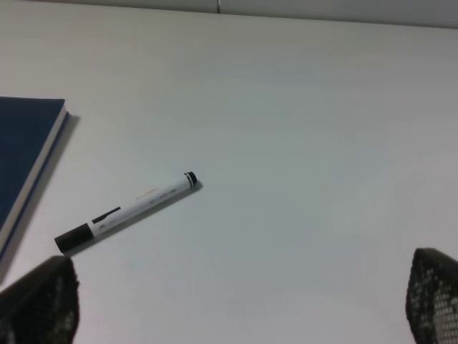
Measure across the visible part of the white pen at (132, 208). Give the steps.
Actual span ≈ 14.2 cm
Edges: (58, 246), (195, 177)
Span in pixels = √((195 − 58)² + (246 − 177)²) = 153 px
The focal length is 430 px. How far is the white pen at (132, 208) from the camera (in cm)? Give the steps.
Depth = focal length × actual span / span in pixels = 430 × 14.2 / 153 = 39.9 cm
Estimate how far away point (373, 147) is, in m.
0.480
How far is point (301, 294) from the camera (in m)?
0.367
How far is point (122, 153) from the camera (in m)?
0.474
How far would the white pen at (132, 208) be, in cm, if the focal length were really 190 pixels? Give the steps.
Depth = focal length × actual span / span in pixels = 190 × 14.2 / 153 = 17.6 cm
